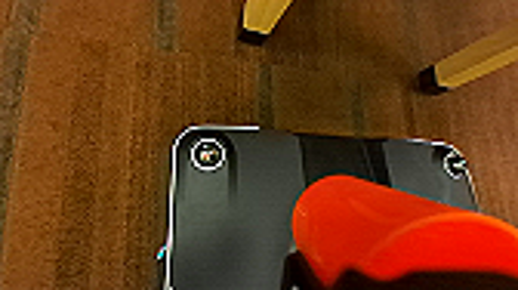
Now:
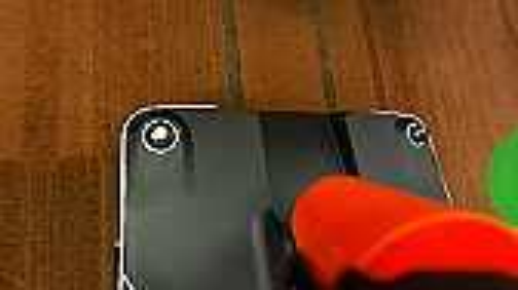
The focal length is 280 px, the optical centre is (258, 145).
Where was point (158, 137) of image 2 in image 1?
[206, 156]
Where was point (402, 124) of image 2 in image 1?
[439, 155]
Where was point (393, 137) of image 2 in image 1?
[429, 166]
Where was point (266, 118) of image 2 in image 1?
[305, 141]
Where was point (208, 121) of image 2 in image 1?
[252, 143]
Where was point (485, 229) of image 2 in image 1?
on the gripper
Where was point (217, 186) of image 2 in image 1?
[258, 206]
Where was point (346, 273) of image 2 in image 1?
on the gripper
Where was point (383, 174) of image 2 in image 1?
hidden
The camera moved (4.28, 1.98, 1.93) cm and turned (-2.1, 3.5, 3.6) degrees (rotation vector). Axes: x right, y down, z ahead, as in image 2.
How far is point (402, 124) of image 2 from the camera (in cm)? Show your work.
Match in image 1: (439, 155)
Lens distortion: small
Corrected for the turn = (439, 155) rotated by (2.1, -3.5, -3.6) degrees = (416, 134)
Disparity in x = 416 - 402 = 14 px
Pixels from centre = 416 - 258 = 158 px
Depth = (focal length * move right - pixels from centre * move ahead) / disparity = (280 * 4.28 - 158 * 1.93) / 14 = (1198.4 - 304.94) / 14 = 893.46 / 14 = 63.8 cm
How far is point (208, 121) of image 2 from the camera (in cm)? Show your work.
Match in image 1: (252, 143)
Lens distortion: small
Corrected for the turn = (252, 143) rotated by (2.1, -3.5, -3.6) degrees = (234, 134)
Disparity in x = 234 - 208 = 26 px
Pixels from centre = 234 - 258 = -24 px
Depth = (focal length * move right - pixels from centre * move ahead) / disparity = (280 * 4.28 - (-24) * 1.93) / 26 = (1198.4 - (-46.32)) / 26 = 1244.72 / 26 = 47.9 cm
